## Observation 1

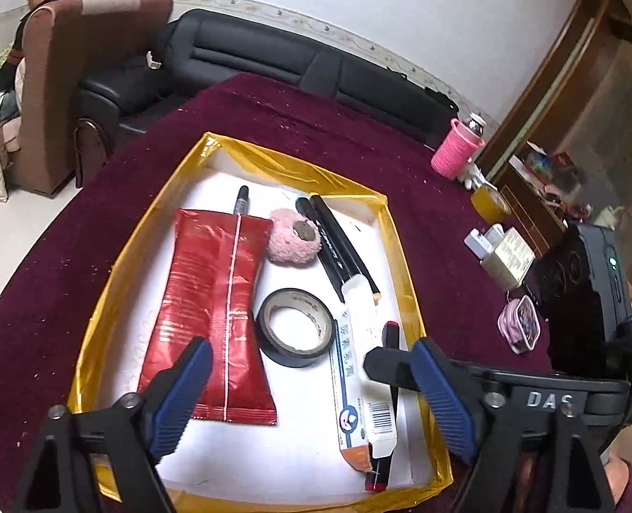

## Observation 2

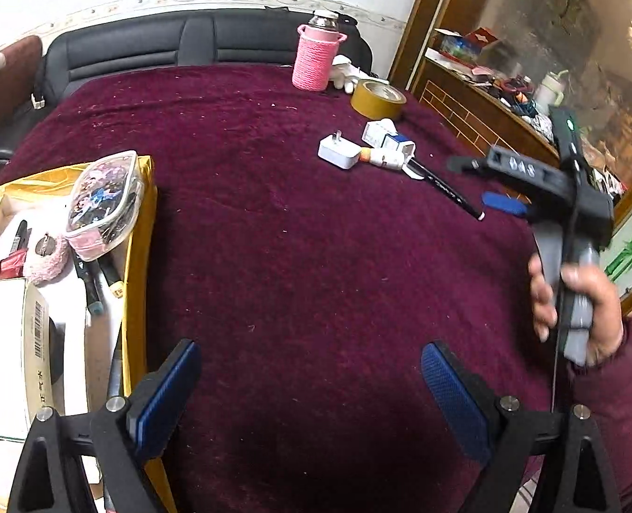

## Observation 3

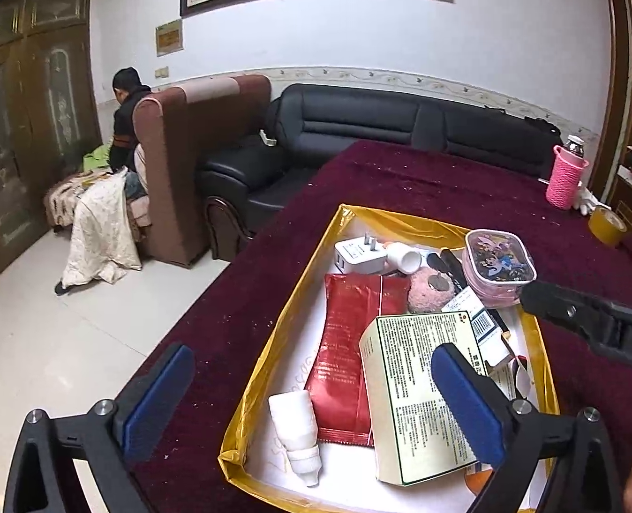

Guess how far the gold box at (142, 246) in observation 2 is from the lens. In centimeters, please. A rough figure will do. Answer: Looks like 20 cm.
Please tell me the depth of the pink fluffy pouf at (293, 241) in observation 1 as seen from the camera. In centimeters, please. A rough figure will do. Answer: I'd estimate 25 cm.
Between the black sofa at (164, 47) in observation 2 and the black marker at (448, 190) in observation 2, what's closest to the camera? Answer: The nearer one is the black marker.
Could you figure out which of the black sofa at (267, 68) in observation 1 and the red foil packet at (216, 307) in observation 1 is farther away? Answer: The farther one is the black sofa.
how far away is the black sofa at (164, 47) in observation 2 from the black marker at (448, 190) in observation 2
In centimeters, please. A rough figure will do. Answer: Looks like 145 cm.
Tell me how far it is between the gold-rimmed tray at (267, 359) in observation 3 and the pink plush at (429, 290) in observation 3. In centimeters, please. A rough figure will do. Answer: Looks like 17 cm.
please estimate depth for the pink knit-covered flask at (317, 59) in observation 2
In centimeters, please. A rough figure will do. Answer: Estimated at 49 cm.
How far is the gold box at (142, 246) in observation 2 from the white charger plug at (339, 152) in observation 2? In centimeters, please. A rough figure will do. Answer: ~26 cm
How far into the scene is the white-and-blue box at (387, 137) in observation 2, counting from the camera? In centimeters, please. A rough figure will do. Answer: 40 cm from the camera.
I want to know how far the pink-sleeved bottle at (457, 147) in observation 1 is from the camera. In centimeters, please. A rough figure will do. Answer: Close to 61 cm.
